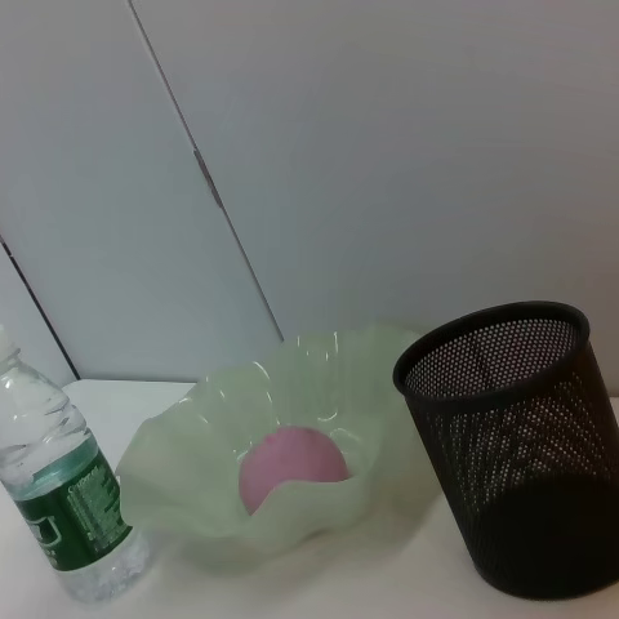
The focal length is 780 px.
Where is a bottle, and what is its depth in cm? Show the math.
Pixel: (49, 463)
Edges: (5, 487), (93, 438)
Span in the image = √((93 - 5)² + (487 - 438)²) = 101 px
True span ≈ 5.7 cm
Depth = focal length × true span / span in the image = 780 × 5.7 / 101 = 44.0 cm
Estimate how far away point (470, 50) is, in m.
0.400
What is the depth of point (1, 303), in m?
0.899
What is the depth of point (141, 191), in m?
0.659
